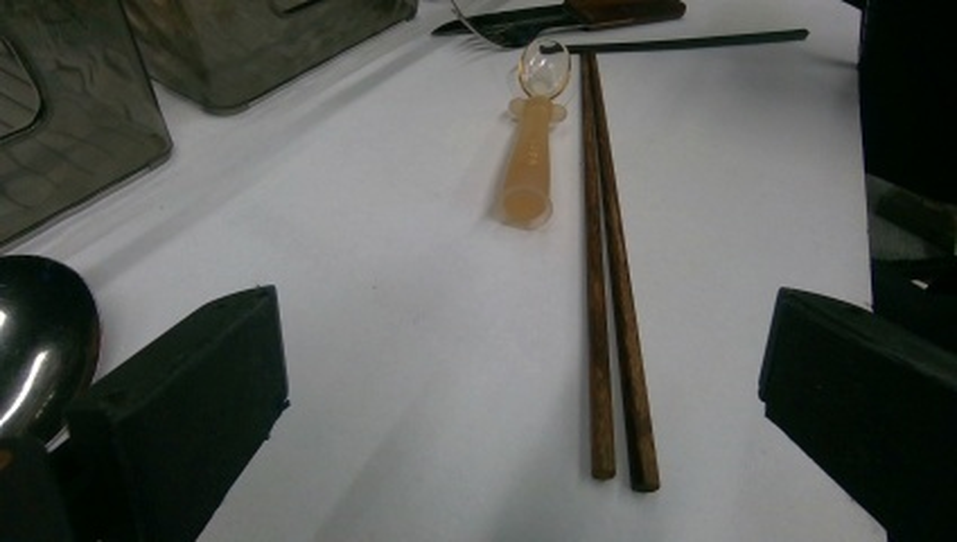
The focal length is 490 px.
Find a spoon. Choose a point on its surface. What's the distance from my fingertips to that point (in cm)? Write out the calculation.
Where the fingertips would meet: pixel (520, 303), depth ~ 11.4 cm
Spoon: pixel (48, 306), depth ~ 12.1 cm
Ahead = object depth - fingertip depth = 12.1 - 11.4 = 0.7 cm
Right of the fingertips ~ -11.6 cm
Down from the fingertips ~ 0.1 cm
Straight-line distance = sqrt(ahead**2 + right**2 + down**2) = sqrt(0.7**2 + (-11.6)**2 + 0.1**2) = 11.6 cm
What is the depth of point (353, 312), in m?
0.154
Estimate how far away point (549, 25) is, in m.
0.305
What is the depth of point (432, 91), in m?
0.242
